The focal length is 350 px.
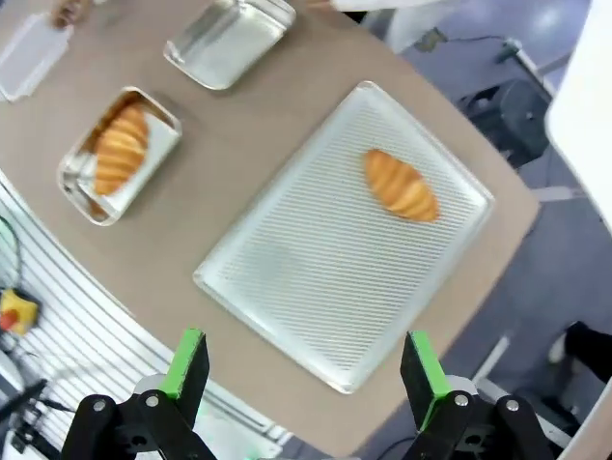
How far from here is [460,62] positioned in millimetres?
1509

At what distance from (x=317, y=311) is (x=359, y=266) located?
0.309 ft

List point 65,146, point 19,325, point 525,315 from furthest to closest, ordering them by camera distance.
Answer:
point 525,315, point 19,325, point 65,146

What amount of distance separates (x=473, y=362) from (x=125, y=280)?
5.235ft

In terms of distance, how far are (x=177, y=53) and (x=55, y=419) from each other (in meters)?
0.831

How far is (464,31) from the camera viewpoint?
4.959 feet

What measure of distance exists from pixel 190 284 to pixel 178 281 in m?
0.020

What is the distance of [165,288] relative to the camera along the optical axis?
1.622 ft

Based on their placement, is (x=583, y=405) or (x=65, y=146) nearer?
(x=65, y=146)

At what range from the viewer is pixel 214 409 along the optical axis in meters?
0.630

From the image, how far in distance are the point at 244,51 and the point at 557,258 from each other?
1.865 meters

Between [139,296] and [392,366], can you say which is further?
[392,366]

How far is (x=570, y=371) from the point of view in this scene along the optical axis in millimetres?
1600

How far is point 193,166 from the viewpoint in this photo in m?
0.499

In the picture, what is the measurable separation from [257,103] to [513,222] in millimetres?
487

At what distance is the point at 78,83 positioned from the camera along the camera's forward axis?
1.549ft

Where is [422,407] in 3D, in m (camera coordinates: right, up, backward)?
(0.039, -0.058, -0.101)

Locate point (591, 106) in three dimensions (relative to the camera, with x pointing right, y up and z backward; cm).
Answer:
(67.9, 29.9, -59.5)

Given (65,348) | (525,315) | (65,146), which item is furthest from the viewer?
(525,315)

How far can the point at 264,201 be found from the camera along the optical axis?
509 mm

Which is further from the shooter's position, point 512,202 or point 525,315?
point 525,315

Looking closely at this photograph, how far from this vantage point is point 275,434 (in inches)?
25.47

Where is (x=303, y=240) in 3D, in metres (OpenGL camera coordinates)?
(-0.004, -0.015, -0.517)
